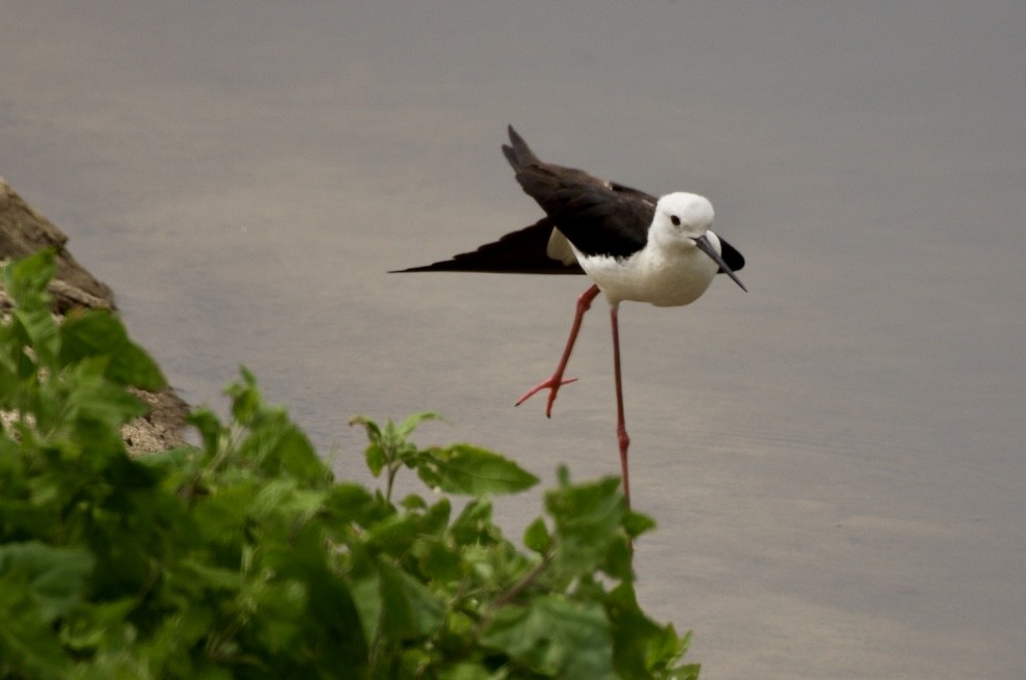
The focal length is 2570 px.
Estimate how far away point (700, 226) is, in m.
1.484
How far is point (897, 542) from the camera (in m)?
1.575
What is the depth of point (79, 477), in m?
0.845
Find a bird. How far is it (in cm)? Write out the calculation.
Pixel: (602, 253)
Edge pixels: (394, 272), (746, 291)
Span in pixels = √((746 - 394)² + (291 - 272)²) = 353 px
Real span ≈ 21.5 cm
Depth = focal length × real span / span in pixels = 2570 × 21.5 / 353 = 156.5 cm
